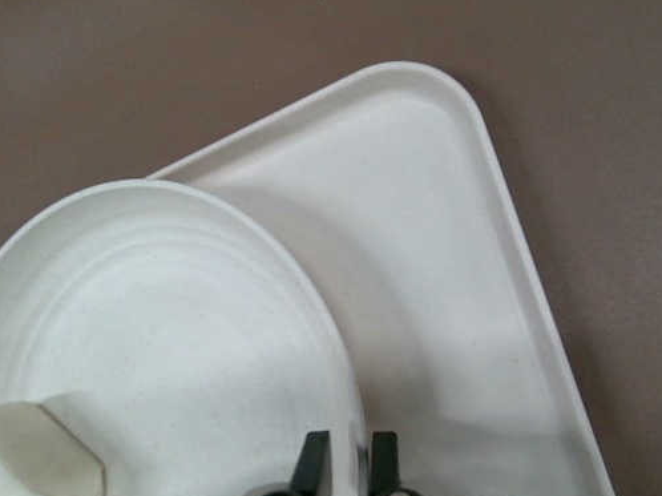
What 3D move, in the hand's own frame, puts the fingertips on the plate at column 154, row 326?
7.9 centimeters left, 3.4 centimeters up, 4.3 centimeters forward
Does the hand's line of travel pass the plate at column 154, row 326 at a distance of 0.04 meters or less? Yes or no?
no
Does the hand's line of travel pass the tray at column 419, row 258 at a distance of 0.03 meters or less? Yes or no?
no
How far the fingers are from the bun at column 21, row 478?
11.8 centimeters
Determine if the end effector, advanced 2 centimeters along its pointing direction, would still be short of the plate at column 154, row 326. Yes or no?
yes
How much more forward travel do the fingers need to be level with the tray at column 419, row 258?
2.0 centimeters
